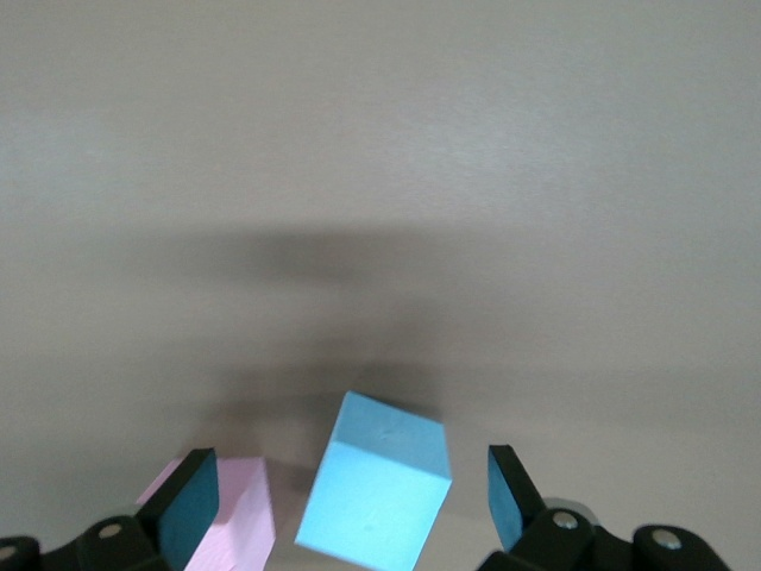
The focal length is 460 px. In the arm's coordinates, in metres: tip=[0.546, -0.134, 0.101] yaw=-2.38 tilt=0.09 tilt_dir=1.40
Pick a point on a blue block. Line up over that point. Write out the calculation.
Blue block: pixel (384, 476)
Spot straight below the gripper: (375, 360)
Gap right in the image ≈ 0.008 m
Gap up in the image ≈ -0.042 m
Image right, in the arm's axes = (cos(yaw), sin(yaw)) = (cos(-2.38), sin(-2.38)) = (-0.724, -0.690)
Image up, in the arm's axes = (-sin(yaw), cos(yaw)) = (0.690, -0.724)
Move = gap right * image right + gap up * image up = 0.008 * (-0.724, -0.690) + (-0.042) * (0.690, -0.724) = (-0.035, 0.025) m
Target = tip + move = (0.546, -0.134) + (-0.035, 0.025) = (0.511, -0.109) m
Length of the move = sqrt((-0.035)^2 + 0.025^2) = 0.043 m
Lined up to begin with (within 0.02 m)? 0.043 >= 0.02, so no
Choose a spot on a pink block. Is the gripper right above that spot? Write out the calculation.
Pink block: pixel (239, 540)
Spot straight below the gripper: (375, 360)
Gap right in the image ≈ -0.071 m
Gap up in the image ≈ -0.088 m
Image right, in the arm's axes = (cos(yaw), sin(yaw)) = (cos(-2.38), sin(-2.38)) = (-0.724, -0.690)
Image up, in the arm's axes = (-sin(yaw), cos(yaw)) = (0.690, -0.724)
Move = gap right * image right + gap up * image up = -0.071 * (-0.724, -0.690) + (-0.088) * (0.690, -0.724) = (-0.009, 0.113) m
Target = tip + move = (0.546, -0.134) + (-0.009, 0.113) = (0.537, -0.021) m
Length of the move = sqrt((-0.009)^2 + 0.113^2) = 0.113 m
Lined up (within 0.02 m)? 0.113 >= 0.02, so no
